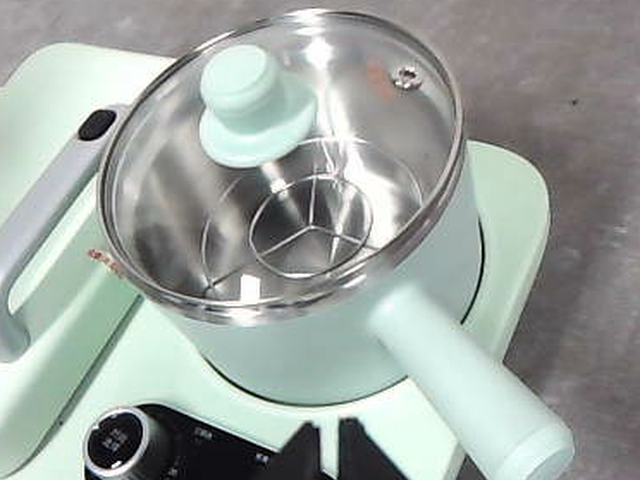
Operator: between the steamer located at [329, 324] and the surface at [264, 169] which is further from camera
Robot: surface at [264, 169]
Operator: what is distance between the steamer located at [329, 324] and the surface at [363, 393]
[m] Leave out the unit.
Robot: 0.064
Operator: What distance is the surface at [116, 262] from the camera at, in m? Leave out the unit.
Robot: 0.309
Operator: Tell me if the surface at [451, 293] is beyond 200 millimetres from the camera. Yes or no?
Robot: Yes
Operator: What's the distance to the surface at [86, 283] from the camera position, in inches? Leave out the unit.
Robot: 15.1
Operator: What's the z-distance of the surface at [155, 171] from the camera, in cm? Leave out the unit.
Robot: 35.3
